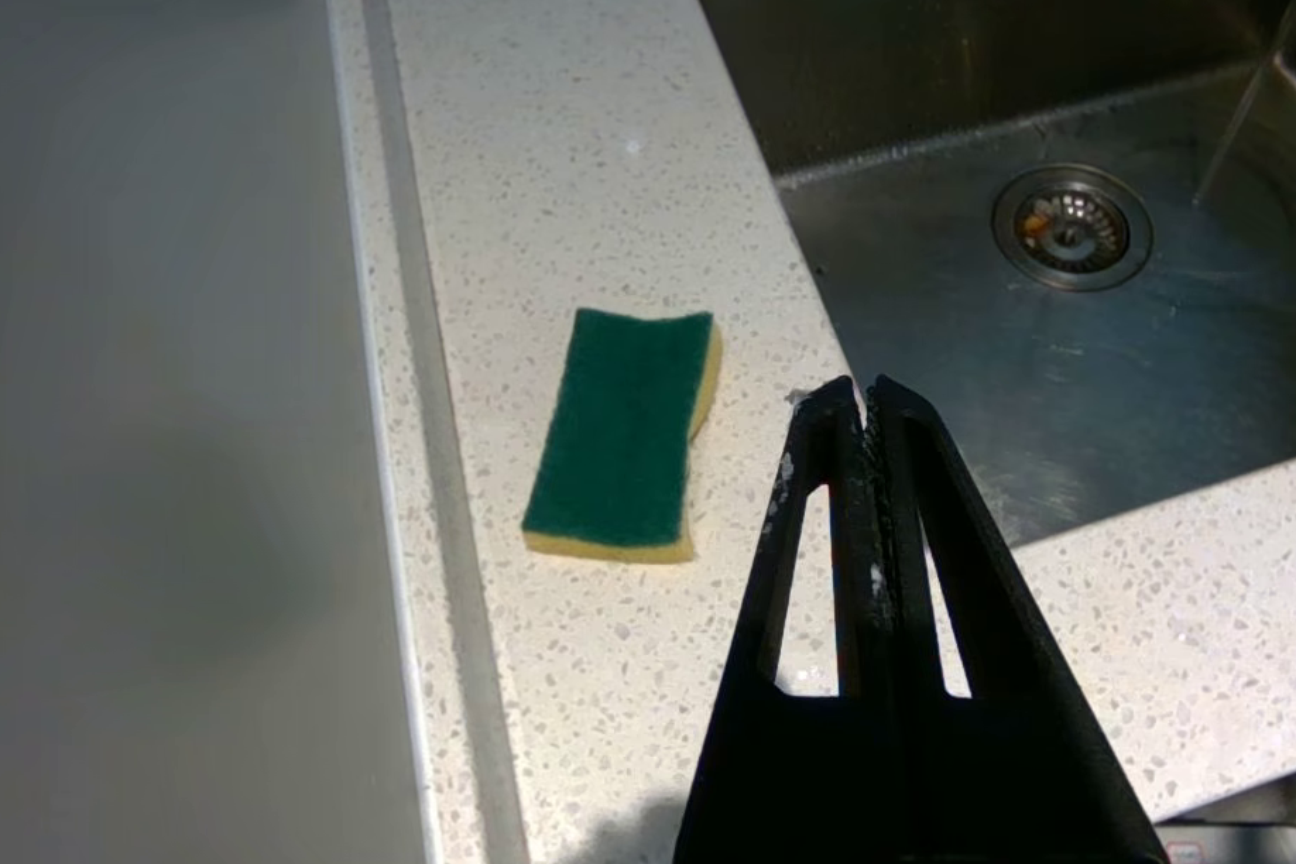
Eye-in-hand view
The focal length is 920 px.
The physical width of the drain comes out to 117 millimeters.
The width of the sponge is 59 millimeters.
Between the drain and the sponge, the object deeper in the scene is the drain.
